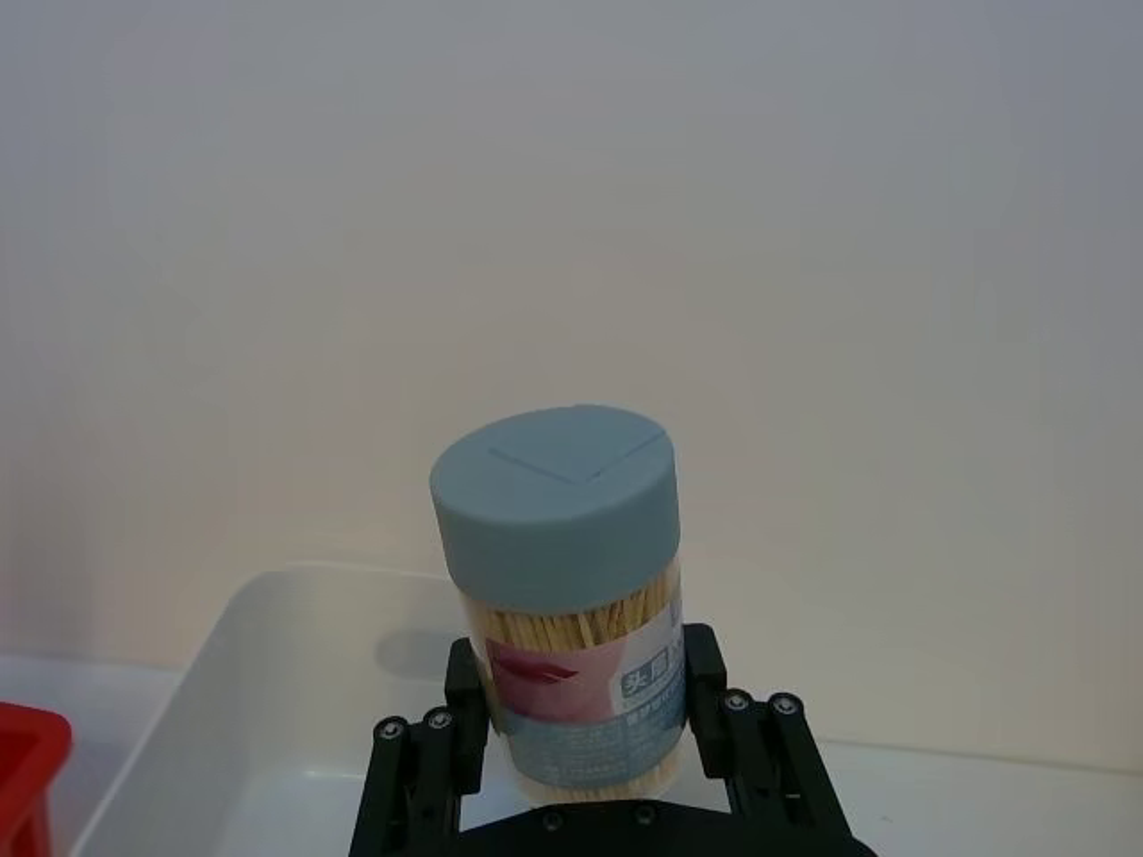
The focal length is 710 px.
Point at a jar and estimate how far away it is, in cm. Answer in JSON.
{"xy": [558, 499], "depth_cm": 11.5}
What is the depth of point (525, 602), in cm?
11.8
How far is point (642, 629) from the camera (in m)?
0.125
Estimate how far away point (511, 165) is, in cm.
27.7
